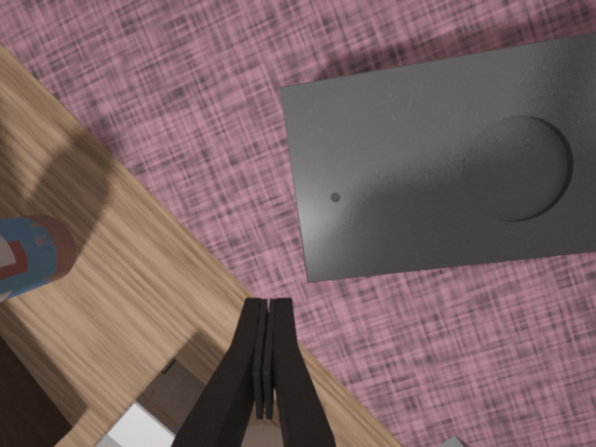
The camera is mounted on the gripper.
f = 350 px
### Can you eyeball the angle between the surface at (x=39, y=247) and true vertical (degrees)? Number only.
0

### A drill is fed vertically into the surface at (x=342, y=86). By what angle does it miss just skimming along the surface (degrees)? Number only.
90

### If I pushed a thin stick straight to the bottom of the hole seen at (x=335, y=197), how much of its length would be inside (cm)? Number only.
0.5

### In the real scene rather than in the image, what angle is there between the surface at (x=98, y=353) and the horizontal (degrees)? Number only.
0

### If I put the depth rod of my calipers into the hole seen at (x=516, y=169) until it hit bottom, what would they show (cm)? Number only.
0.3

